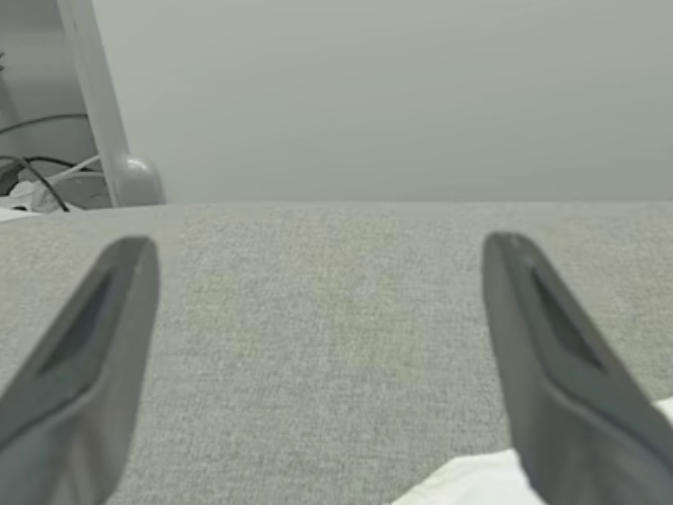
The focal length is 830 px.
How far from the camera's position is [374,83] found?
58.5 centimetres

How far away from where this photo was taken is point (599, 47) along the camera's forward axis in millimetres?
541

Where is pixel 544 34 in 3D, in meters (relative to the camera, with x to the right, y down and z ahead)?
(0.136, -0.144, 0.542)

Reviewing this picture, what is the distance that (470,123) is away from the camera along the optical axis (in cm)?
59.2

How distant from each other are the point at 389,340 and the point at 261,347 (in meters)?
0.046

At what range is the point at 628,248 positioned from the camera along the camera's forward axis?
33.0cm

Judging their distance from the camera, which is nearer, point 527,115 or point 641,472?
point 641,472

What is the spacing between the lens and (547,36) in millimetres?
543

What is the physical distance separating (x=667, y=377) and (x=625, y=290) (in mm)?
47

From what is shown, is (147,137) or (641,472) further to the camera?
(147,137)

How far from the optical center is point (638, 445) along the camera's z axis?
7.6 centimetres

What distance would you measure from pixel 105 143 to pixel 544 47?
0.351m

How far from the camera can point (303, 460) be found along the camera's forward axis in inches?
9.91

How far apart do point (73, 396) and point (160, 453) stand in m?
0.189

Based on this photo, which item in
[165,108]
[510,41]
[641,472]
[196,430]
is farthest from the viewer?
[165,108]

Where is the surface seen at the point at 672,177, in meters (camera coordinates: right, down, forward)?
(0.235, -0.054, 0.589)

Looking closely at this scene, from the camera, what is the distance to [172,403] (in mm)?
276

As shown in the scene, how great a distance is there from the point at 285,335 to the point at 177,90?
37.1 centimetres

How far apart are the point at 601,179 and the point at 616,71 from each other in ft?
0.279

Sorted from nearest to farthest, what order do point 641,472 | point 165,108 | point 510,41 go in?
point 641,472, point 510,41, point 165,108

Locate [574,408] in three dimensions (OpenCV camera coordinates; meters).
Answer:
(0.022, 0.015, 0.080)

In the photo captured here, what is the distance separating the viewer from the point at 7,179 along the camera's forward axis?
104.4cm
